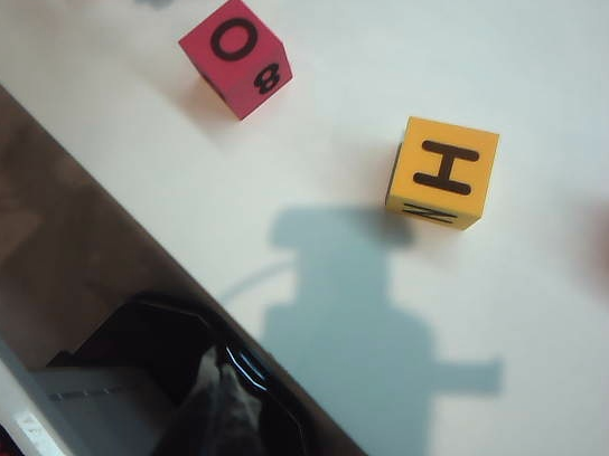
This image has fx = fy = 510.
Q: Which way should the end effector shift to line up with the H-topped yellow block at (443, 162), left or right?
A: Right
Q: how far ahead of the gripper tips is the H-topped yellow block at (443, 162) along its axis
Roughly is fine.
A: 19 cm
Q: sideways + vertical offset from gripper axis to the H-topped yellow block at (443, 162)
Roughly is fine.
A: Right by 10 cm, down by 6 cm
